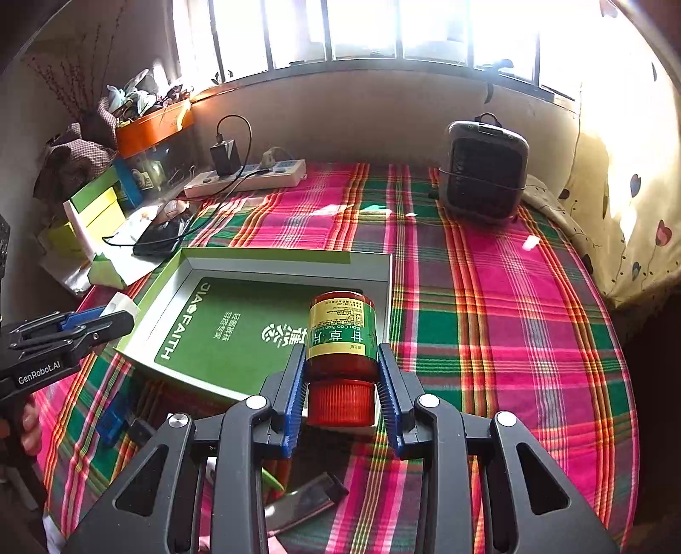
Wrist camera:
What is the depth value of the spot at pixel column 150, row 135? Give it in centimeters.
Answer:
40.0 centimeters
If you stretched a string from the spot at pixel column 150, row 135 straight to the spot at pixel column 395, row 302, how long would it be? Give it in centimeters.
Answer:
61.1 centimeters
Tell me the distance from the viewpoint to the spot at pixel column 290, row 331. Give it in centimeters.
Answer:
22.1 centimeters
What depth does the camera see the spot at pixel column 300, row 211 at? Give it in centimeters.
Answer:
36.3 centimeters
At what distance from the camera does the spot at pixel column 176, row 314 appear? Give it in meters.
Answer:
0.243 meters
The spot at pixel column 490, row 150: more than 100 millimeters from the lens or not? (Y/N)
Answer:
Y
